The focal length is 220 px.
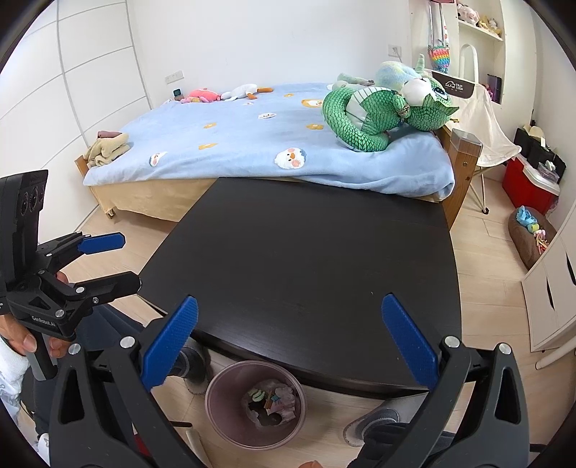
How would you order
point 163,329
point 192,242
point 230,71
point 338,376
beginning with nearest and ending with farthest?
point 163,329 → point 338,376 → point 192,242 → point 230,71

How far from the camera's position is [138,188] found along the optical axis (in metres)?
0.805

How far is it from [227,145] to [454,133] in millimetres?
635

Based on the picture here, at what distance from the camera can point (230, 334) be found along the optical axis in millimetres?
286

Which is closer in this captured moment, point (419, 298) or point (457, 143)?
point (419, 298)

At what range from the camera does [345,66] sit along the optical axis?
1.126m

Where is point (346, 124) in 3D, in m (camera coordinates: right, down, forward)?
(0.145, -0.270, 0.491)

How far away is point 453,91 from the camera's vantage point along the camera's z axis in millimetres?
777

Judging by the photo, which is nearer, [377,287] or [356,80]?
[377,287]

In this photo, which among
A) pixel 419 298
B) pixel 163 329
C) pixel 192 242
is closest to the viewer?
pixel 163 329

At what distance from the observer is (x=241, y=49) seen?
1195mm

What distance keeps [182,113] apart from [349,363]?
162.7 centimetres

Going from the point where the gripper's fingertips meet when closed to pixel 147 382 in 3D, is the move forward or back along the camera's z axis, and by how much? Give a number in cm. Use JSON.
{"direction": "back", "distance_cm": 7.6}

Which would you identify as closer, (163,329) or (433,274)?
(163,329)

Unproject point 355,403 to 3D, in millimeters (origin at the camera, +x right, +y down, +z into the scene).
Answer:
(185, 471, 458)

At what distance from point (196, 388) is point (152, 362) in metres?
0.665

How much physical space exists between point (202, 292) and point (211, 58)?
1836 mm

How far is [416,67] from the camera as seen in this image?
1.612ft

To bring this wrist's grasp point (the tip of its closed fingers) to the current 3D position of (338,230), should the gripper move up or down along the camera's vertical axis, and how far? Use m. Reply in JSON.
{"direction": "up", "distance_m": 0.041}

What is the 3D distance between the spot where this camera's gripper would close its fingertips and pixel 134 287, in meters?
0.116

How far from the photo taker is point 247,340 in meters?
0.278

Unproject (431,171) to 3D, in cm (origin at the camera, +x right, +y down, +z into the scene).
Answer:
(31.0, -13.5, 39.3)

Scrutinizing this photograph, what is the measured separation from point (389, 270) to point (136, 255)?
3.822 ft

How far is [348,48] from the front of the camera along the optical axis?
102.3 centimetres

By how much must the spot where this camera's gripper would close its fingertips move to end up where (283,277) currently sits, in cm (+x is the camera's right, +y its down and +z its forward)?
(-0.8, 3.3, 21.7)

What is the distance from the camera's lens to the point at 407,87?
0.433 metres

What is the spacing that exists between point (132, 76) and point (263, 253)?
238.9 cm
